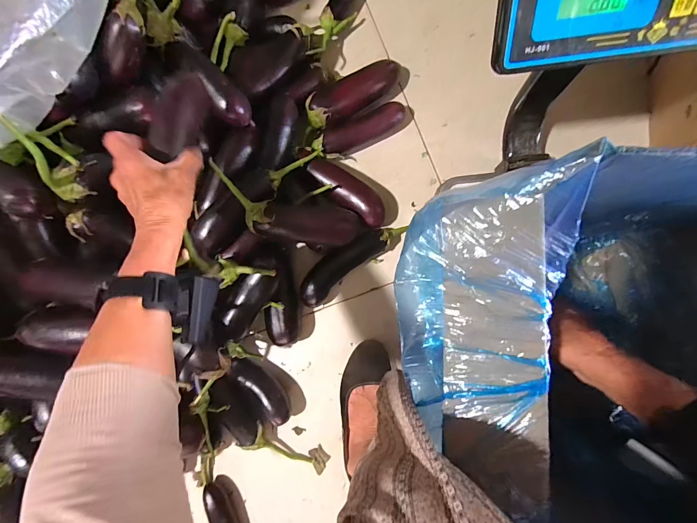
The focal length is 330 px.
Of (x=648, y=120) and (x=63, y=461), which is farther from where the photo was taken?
(x=648, y=120)

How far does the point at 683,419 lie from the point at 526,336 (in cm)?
14.2

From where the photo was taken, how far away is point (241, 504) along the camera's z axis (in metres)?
0.599

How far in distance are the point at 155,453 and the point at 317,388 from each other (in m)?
0.391

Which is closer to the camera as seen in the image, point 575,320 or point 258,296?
point 575,320

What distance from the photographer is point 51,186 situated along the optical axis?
411 millimetres

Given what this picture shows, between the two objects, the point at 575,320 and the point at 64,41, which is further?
the point at 64,41

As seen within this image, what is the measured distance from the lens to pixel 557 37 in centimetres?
28.6

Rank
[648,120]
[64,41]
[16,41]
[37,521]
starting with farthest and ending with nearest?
1. [648,120]
2. [64,41]
3. [16,41]
4. [37,521]

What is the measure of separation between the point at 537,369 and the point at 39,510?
0.347 meters

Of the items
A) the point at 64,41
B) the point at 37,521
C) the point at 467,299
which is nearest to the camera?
the point at 37,521

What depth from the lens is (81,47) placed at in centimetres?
40.2

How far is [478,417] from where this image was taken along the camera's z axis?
0.289 meters

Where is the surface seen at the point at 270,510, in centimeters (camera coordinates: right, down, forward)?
(-14.1, 44.7, 59.3)

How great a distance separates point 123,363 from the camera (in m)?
0.252

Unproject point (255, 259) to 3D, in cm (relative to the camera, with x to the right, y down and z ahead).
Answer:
(-14.9, -0.2, 52.7)

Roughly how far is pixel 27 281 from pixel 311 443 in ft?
1.626

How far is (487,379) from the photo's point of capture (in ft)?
0.937

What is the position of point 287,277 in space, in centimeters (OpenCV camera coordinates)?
(-10.6, 2.8, 56.8)

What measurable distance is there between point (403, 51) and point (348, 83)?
134 mm

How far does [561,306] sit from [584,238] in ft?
0.329

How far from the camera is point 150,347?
0.884 ft

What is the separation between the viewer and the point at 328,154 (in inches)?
23.00
